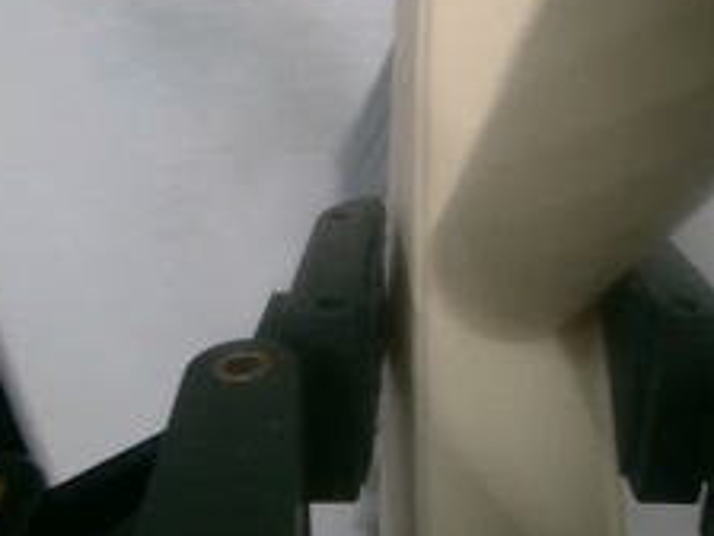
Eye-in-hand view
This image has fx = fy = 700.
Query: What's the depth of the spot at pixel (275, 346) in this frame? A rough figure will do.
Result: About 7 cm
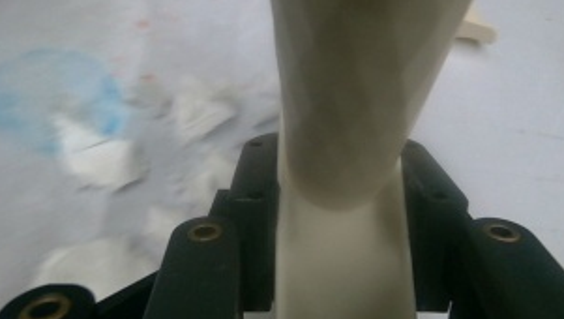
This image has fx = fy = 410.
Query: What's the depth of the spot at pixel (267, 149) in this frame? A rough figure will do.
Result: About 10 cm
